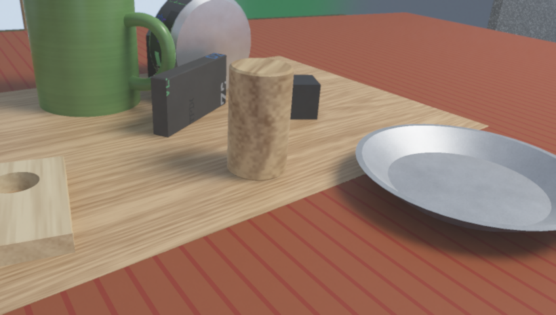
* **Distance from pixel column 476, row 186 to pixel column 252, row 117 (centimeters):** 13.7
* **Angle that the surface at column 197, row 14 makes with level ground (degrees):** 90
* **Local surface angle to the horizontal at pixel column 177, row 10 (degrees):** 44
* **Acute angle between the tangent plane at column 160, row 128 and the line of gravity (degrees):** 0
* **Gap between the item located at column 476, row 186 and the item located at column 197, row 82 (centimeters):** 12.5
